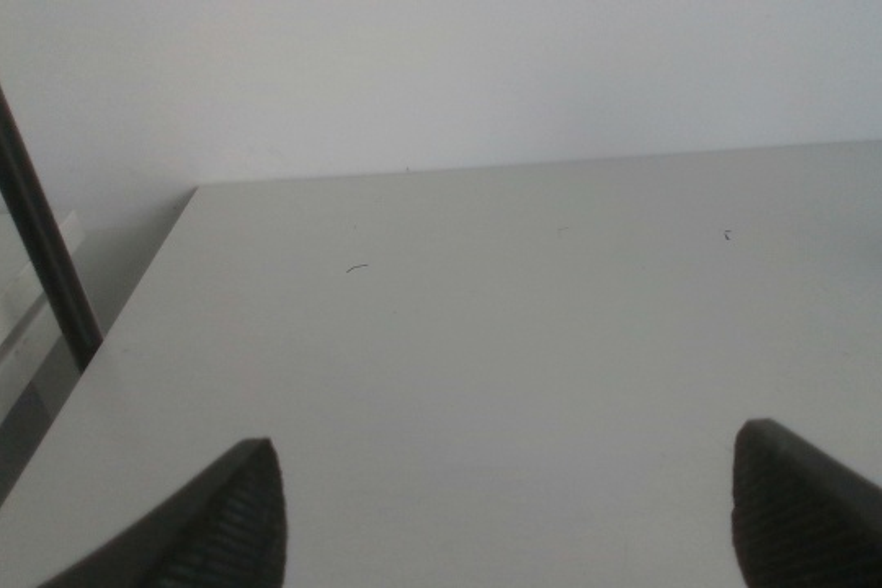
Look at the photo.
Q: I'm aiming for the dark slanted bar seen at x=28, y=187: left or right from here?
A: Hmm, left.
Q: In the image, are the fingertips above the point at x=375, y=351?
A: No.
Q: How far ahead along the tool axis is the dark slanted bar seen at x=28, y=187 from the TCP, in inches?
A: The dark slanted bar seen at x=28, y=187 is 11.5 inches ahead.
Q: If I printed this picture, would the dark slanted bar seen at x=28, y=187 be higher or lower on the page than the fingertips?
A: The dark slanted bar seen at x=28, y=187 is higher in the picture.
